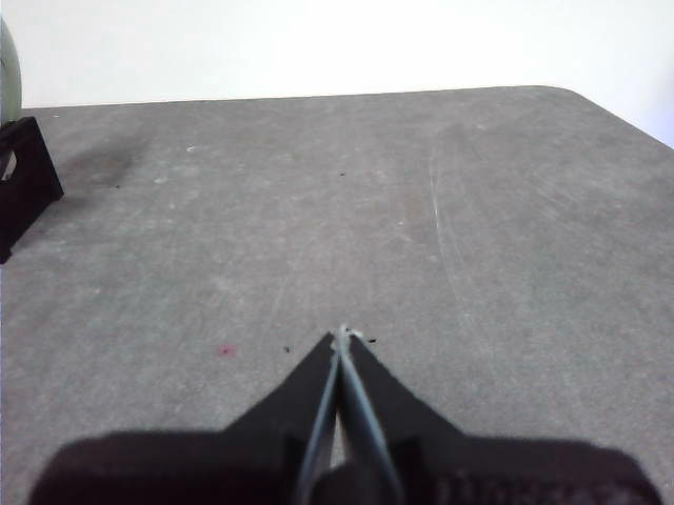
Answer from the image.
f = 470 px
How far from the camera would you say point (282, 426) is, in m? Answer: 0.080 m or so.
How far from the camera would you say point (147, 334) is, in m? Answer: 0.300 m or so.
How far from the camera would you say point (149, 305) is, in m? Answer: 0.323 m or so.
How far from the camera would you say point (614, 320) is, in m? Answer: 0.306 m or so.
